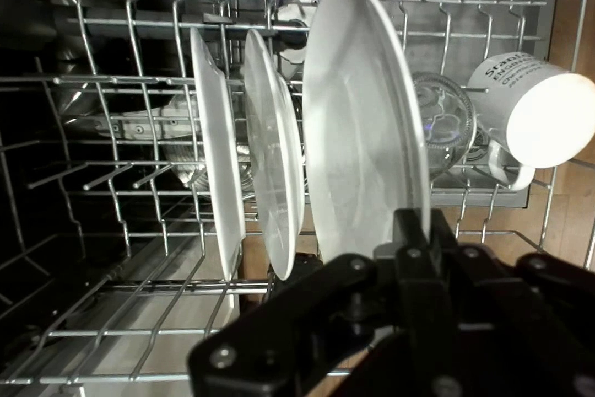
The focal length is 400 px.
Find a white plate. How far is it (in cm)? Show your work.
Position in the image: (210, 80)
Opposite edges: (206, 47), (236, 261)
Size in the image = √((236 - 206)² + (261 - 47)²) = 216 px
Actual size ≈ 15.0 cm
Distance = focal length × actual size / size in the image = 400 × 15.0 / 216 = 27.8 cm
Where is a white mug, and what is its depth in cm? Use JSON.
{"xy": [538, 106], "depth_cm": 32.3}
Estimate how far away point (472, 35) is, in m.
0.393
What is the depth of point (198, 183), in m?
0.441
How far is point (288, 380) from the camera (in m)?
0.087
